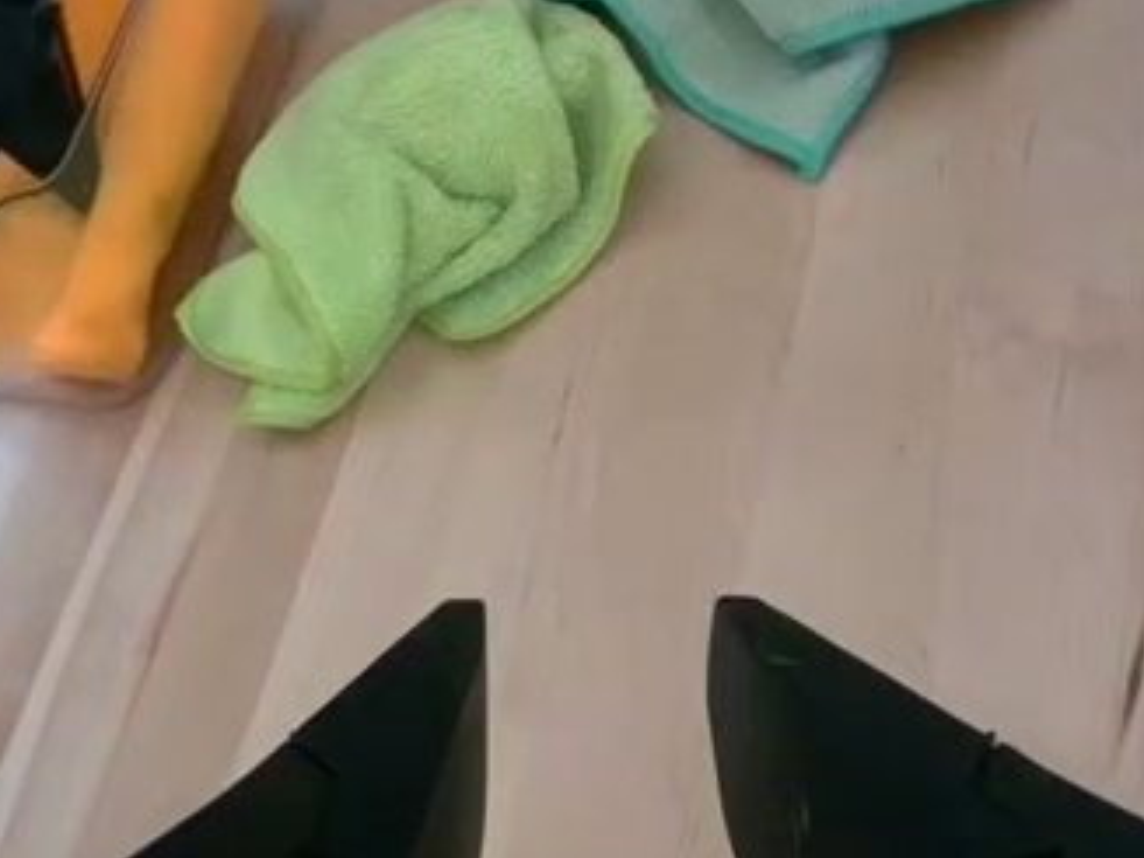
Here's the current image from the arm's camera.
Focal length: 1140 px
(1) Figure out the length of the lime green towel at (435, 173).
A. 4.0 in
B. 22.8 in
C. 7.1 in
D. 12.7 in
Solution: C.
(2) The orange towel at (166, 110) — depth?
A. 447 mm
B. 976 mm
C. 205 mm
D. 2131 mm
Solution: A.
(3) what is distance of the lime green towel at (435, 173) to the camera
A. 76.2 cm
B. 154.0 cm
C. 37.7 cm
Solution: C.
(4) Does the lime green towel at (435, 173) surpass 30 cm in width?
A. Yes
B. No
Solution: B.
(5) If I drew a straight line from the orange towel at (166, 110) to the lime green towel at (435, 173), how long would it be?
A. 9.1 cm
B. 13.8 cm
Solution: B.
